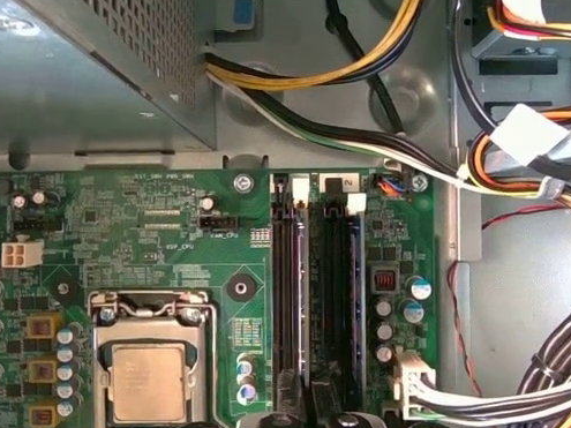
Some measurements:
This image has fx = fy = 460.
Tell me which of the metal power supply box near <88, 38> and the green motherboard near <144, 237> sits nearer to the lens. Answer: The metal power supply box.
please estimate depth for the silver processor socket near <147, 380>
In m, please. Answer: 0.187 m.
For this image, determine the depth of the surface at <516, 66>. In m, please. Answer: 0.195 m.
